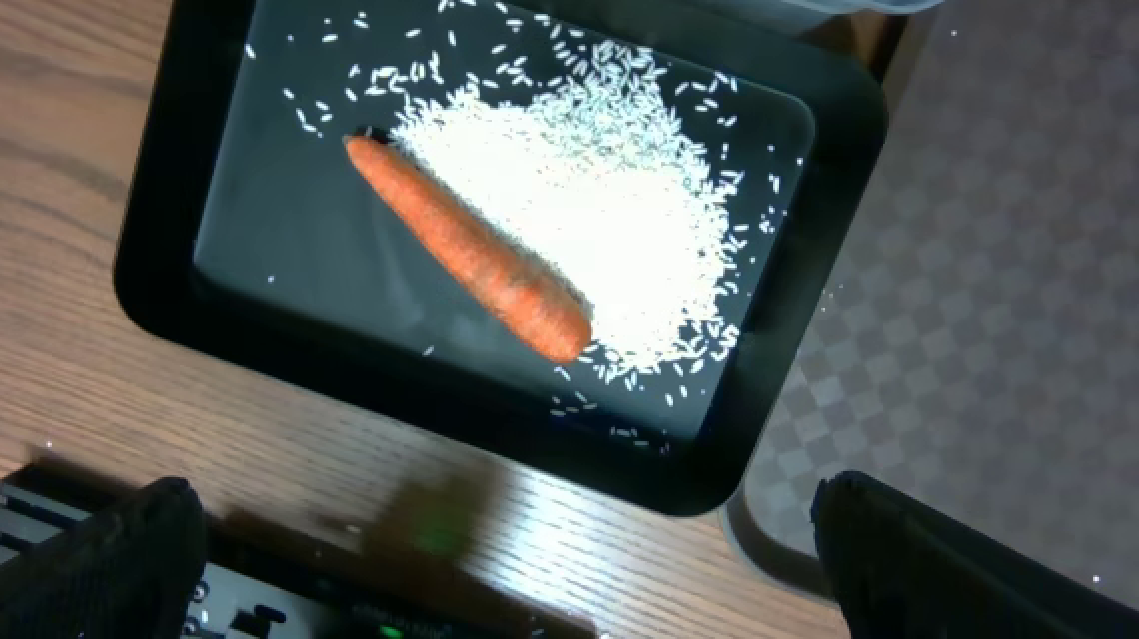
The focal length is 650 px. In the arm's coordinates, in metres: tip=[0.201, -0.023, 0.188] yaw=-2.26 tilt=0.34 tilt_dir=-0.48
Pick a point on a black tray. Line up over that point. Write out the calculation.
Black tray: at (292, 326)
Going straight down, the gripper lands at: (532, 312)
Offset right in the image ~ -0.112 m
Offset up in the image ~ -0.015 m
Image right, in the arm's axes = (cos(yaw), sin(yaw)) = (cos(-2.26), sin(-2.26)) = (-0.636, -0.772)
Image up, in the arm's axes = (-sin(yaw), cos(yaw)) = (0.772, -0.636)
Move = offset right * image right + offset up * image up = -0.112 * (-0.636, -0.772) + (-0.015) * (0.772, -0.636) = (0.060, 0.096) m
New position = tip + move = (0.201, -0.023) + (0.060, 0.096) = (0.261, 0.073) m
Length of the move = sqrt(0.060**2 + 0.096**2) = 0.113 m
Lined up to begin with (within 0.02 m)? 0.113 >= 0.02, so no
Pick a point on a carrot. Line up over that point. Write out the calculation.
Carrot: at (514, 288)
Going straight down, the gripper lands at: (532, 312)
Offset right in the image ~ -0.008 m
Offset up in the image ~ 0.009 m
Image right, in the arm's axes = (cos(yaw), sin(yaw)) = (cos(-2.26), sin(-2.26)) = (-0.636, -0.772)
Image up, in the arm's axes = (-sin(yaw), cos(yaw)) = (0.772, -0.636)
Move = offset right * image right + offset up * image up = -0.008 * (-0.636, -0.772) + 0.009 * (0.772, -0.636) = (0.012, 0.000) m
New position = tip + move = (0.201, -0.023) + (0.012, 0.000) = (0.213, -0.023) m
Length of the move = sqrt(0.012**2 + 0.000**2) = 0.012 m
Lined up to begin with (within 0.02 m)? 0.012 < 0.02, so yes
